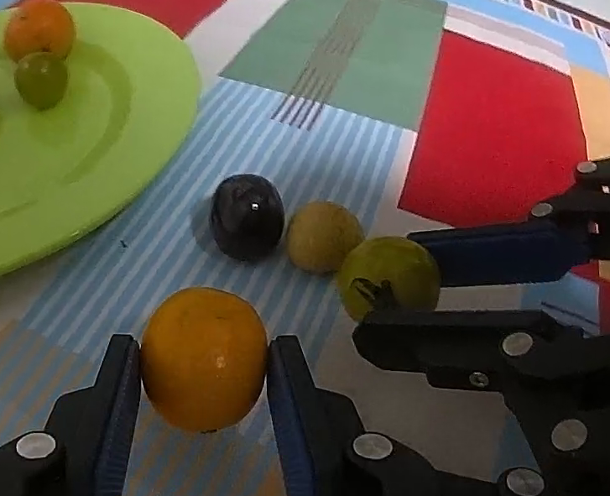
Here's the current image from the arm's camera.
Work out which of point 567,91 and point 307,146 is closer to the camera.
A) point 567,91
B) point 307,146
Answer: B)
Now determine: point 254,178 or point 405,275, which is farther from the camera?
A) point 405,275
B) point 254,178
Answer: B)
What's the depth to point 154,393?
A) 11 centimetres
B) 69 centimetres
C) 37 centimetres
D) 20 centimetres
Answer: A)
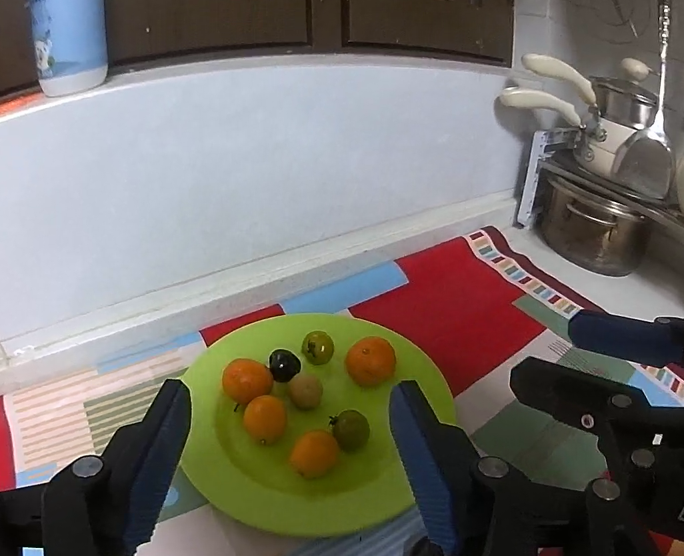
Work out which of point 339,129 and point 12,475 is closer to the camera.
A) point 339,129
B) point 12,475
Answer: B)
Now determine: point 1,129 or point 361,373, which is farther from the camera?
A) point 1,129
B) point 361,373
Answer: B)
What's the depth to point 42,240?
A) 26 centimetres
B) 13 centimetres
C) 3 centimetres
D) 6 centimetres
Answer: A)
